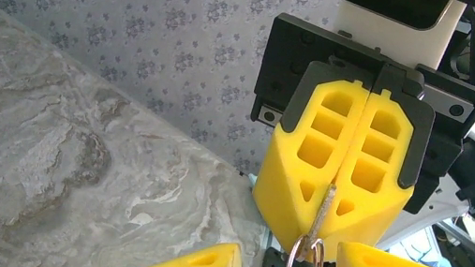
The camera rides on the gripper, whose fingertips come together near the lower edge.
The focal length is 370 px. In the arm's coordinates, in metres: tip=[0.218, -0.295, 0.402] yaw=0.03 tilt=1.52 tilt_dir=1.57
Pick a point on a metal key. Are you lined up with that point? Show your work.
Metal key: pixel (328, 203)
Spot straight below the gripper: below the picture
Offset right in the picture ≈ 0.010 m
Offset up in the picture ≈ 0.022 m
Picture right, in the arm's axes = (cos(yaw), sin(yaw)) = (cos(0.03), sin(0.03)) = (1.000, 0.030)
Picture up, in the arm's axes = (-sin(yaw), cos(yaw)) = (-0.030, 1.000)
Move = offset right × picture right + offset up × picture up = 0.010 × (1.000, 0.030) + 0.022 × (-0.030, 1.000) = (0.009, 0.022) m
New position = tip + move = (0.218, -0.295) + (0.009, 0.022) = (0.227, -0.273) m
Distance to move = √(0.009² + 0.022²) = 0.024 m
Lined up (within 0.02 m)? 0.024 ≥ 0.02, so no
